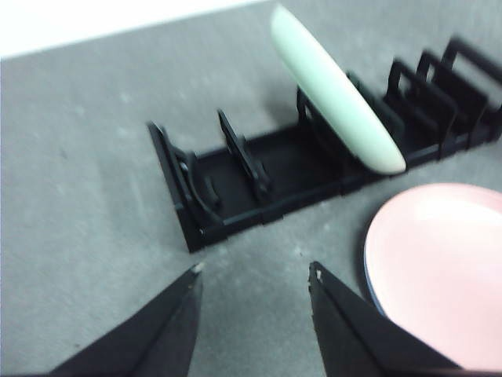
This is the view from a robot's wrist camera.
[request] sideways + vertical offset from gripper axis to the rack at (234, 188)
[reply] The in-plane displacement from the gripper axis to the rack at (234, 188) amounts to 2.7 centimetres to the left and 7.1 centimetres down.
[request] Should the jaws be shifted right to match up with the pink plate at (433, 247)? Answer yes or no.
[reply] yes
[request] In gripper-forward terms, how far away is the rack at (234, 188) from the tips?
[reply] Still 27.7 centimetres.
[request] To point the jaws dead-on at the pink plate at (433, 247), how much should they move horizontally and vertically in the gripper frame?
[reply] Go 17.4 centimetres to the right and 10.8 centimetres down.
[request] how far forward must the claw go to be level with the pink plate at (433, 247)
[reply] 20.8 centimetres or so.
